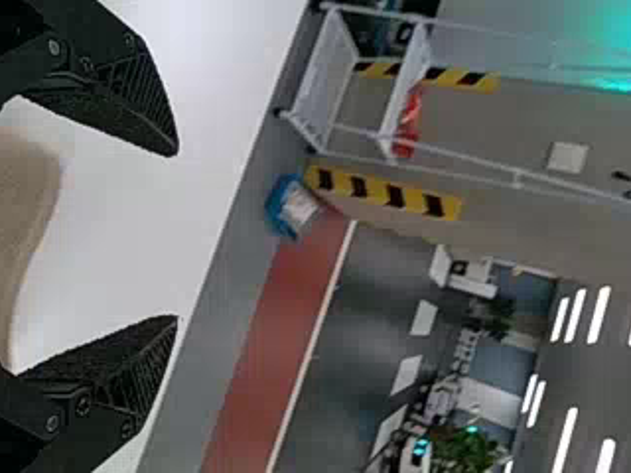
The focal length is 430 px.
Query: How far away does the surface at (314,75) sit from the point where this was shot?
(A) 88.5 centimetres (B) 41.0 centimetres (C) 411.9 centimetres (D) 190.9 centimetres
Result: D
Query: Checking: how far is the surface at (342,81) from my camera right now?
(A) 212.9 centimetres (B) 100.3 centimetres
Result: A
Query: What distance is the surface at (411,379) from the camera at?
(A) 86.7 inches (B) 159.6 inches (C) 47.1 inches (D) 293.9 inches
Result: D
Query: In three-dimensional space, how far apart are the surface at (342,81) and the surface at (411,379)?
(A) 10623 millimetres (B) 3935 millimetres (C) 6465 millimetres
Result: C
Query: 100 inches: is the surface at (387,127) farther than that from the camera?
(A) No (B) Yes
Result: A
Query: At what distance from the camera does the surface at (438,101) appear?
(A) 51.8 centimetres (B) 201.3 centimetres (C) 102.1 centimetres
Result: B
